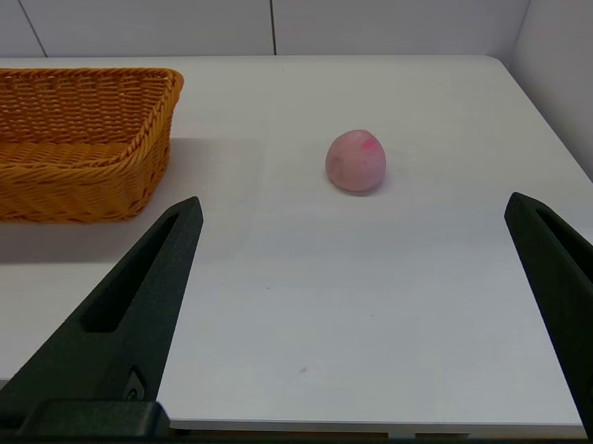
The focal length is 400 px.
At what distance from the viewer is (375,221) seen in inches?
14.10

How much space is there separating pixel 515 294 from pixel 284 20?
0.539 m

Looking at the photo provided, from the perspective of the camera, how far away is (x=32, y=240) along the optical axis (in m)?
0.362

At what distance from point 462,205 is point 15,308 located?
0.381m

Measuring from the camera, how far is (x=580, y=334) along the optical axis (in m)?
0.084

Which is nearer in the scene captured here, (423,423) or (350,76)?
(423,423)

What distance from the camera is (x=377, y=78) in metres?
0.587

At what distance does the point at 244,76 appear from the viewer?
2.000ft

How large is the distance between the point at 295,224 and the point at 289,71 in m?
0.350

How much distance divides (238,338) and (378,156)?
0.681ft

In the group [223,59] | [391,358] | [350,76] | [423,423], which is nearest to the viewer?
[423,423]

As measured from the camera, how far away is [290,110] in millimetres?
523

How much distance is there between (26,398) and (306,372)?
20.9 cm

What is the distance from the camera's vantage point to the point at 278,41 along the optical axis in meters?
0.656

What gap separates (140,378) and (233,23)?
2.181 feet

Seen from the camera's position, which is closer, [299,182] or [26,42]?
[299,182]

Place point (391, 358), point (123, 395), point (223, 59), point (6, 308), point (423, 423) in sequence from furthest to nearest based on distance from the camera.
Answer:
1. point (223, 59)
2. point (6, 308)
3. point (391, 358)
4. point (423, 423)
5. point (123, 395)

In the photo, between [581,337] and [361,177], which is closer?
[581,337]

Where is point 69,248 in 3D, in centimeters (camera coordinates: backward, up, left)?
(-35.2, -2.3, 19.5)

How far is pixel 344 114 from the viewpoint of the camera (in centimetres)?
50.8

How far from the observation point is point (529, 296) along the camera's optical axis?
0.287 m

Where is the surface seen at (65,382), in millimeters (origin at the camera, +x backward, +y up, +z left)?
(-67, -27, 38)

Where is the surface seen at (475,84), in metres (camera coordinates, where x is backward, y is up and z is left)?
(-0.560, 0.199, -0.258)
